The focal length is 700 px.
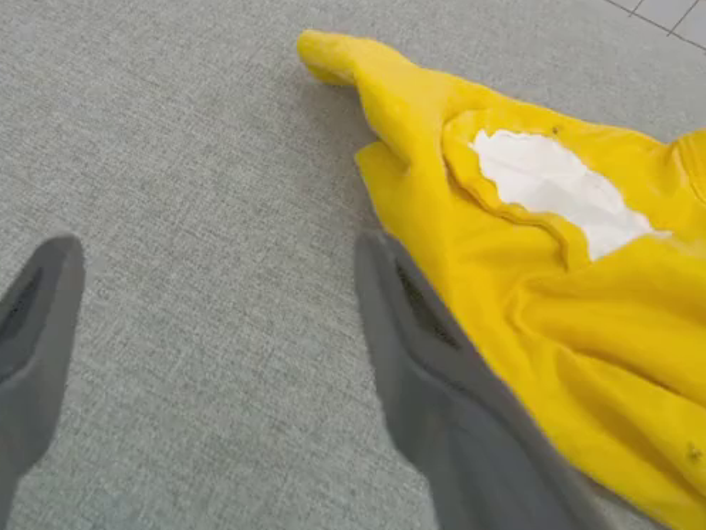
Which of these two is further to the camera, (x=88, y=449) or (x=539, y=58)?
(x=539, y=58)

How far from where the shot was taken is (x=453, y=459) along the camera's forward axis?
0.283 feet

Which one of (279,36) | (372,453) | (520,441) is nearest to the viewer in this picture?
(520,441)

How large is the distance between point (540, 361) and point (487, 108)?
3.75 inches

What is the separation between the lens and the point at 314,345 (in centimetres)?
19.2

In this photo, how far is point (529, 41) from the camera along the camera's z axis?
1.127ft

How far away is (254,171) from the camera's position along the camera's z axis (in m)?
0.224

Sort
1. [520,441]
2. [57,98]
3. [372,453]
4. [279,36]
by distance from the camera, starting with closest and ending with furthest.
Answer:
1. [520,441]
2. [372,453]
3. [57,98]
4. [279,36]

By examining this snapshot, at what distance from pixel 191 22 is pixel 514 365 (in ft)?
0.558

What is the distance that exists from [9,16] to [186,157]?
0.090m

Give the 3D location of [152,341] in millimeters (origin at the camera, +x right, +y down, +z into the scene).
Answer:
(-51, 20, 174)

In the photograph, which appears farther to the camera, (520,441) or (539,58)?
(539,58)

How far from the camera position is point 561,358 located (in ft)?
0.709

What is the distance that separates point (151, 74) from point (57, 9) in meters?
0.048

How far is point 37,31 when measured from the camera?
22.8cm

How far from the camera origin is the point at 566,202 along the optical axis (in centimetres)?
24.3

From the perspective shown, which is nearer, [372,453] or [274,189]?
[372,453]

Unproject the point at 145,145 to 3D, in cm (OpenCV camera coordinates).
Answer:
(-6.5, -3.8, 21.4)

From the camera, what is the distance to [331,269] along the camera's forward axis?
0.211 m

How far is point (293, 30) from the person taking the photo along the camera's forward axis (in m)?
0.281

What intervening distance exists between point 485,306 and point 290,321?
0.191ft

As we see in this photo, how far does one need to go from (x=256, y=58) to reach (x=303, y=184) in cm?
6.5

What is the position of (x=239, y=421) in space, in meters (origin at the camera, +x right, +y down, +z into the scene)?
(-0.028, 0.038, 0.172)
